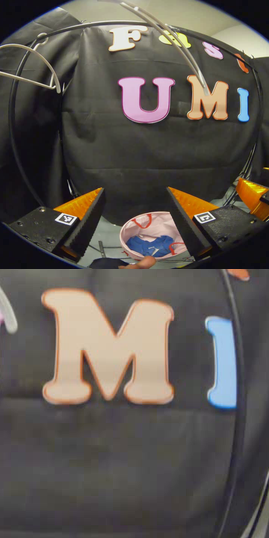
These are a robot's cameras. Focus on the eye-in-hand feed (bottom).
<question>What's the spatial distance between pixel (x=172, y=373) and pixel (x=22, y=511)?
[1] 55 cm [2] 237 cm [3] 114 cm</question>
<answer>[1]</answer>
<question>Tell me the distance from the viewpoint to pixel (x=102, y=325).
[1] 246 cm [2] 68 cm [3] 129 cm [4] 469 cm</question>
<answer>[2]</answer>
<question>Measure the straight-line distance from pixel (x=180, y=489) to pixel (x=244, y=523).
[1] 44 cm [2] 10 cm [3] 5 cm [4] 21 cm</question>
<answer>[1]</answer>
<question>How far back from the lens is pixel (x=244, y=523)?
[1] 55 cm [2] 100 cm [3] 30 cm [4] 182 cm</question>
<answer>[2]</answer>
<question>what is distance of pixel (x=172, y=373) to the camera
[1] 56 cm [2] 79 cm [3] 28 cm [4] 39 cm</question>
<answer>[2]</answer>
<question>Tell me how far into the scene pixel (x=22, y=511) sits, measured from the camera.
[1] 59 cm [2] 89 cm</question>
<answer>[1]</answer>
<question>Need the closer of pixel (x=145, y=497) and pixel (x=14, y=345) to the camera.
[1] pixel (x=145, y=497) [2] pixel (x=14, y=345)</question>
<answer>[2]</answer>
